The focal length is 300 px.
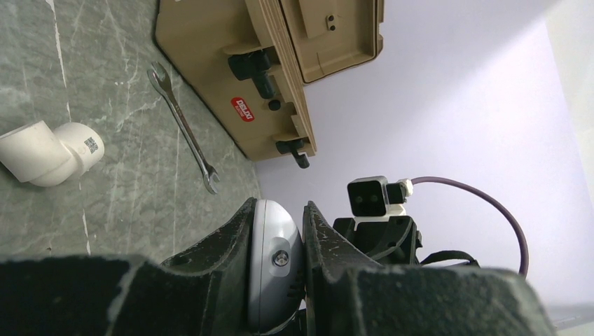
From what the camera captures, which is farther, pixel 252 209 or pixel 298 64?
pixel 298 64

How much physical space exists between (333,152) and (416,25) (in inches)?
16.75

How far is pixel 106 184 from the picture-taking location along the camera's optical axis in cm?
28.9

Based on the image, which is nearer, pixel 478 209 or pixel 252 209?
pixel 252 209

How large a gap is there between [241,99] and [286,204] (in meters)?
0.37

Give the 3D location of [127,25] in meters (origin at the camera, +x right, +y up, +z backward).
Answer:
(-0.220, 0.189, -0.391)

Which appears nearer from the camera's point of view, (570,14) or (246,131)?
(246,131)

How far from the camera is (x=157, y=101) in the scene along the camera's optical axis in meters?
0.42

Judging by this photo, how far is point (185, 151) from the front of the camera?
46.3 centimetres

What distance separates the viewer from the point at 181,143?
45.5 cm

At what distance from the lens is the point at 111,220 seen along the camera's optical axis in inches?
11.20

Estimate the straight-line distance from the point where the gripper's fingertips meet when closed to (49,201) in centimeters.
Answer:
19.9

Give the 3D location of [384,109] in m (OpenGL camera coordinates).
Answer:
(0.247, 0.168, -0.840)

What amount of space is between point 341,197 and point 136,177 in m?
0.59

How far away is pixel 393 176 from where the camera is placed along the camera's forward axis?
32.35 inches

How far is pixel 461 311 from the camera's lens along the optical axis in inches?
1.23

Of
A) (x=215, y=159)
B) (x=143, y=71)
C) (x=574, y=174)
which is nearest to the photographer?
(x=143, y=71)

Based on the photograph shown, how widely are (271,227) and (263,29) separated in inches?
14.95

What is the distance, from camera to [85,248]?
0.25 m

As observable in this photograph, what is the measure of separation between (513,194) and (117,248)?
0.91 metres

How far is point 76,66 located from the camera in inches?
11.34

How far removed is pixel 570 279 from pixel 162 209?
40.58 inches

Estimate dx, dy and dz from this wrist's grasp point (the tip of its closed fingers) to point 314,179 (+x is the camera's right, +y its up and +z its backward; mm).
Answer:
(58, -9, -699)

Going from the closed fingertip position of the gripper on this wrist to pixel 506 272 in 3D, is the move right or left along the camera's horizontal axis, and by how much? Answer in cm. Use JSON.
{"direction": "right", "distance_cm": 3.0}

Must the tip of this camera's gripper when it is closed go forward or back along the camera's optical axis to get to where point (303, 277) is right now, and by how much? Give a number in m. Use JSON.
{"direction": "back", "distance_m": 0.043}

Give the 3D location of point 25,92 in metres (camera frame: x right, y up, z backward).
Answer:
(-0.210, 0.061, -0.232)

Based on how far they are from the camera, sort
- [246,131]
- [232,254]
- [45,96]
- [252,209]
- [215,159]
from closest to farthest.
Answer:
[232,254]
[252,209]
[45,96]
[215,159]
[246,131]
